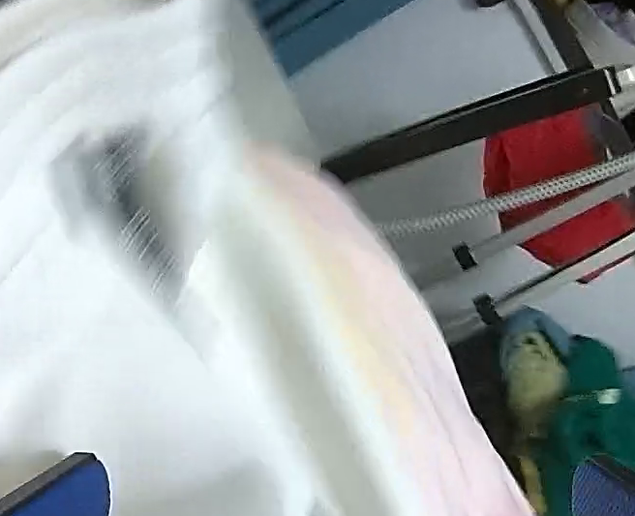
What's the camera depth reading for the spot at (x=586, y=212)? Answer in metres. 1.32
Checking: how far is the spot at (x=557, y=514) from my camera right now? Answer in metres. 1.32
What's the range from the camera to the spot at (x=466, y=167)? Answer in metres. 1.60
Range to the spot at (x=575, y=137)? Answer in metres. 1.28
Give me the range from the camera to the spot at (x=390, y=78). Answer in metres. 1.78
